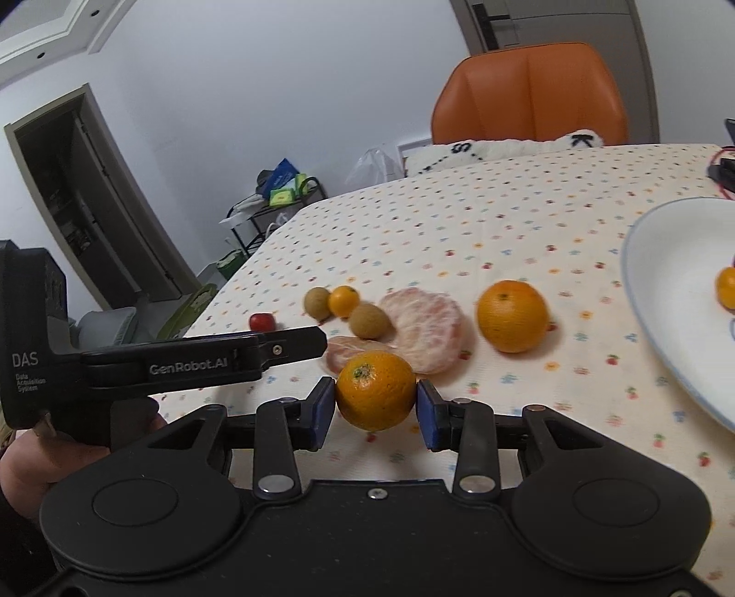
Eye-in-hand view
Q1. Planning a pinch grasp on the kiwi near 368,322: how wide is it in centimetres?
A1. Looks like 2.6 cm.

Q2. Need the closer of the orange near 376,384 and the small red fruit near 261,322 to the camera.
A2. Closer: the orange

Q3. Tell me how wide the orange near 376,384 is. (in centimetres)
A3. It's about 3.0 cm across.

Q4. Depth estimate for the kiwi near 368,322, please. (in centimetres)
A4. It's about 23.1 cm away.

